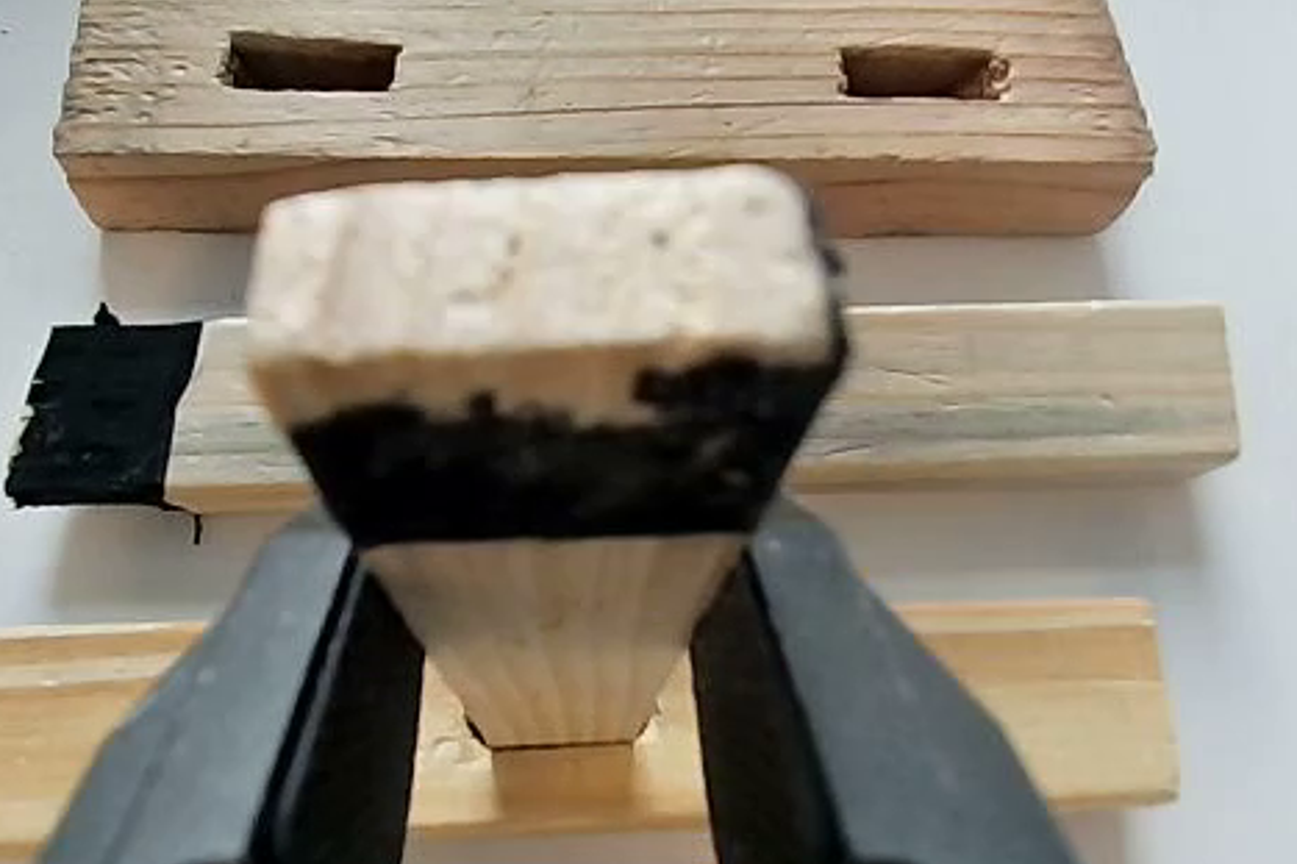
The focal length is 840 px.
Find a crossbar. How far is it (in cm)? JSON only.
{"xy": [551, 318], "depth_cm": 5.1}
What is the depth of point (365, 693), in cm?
6.8
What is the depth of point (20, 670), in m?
0.130
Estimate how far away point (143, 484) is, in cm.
13.9
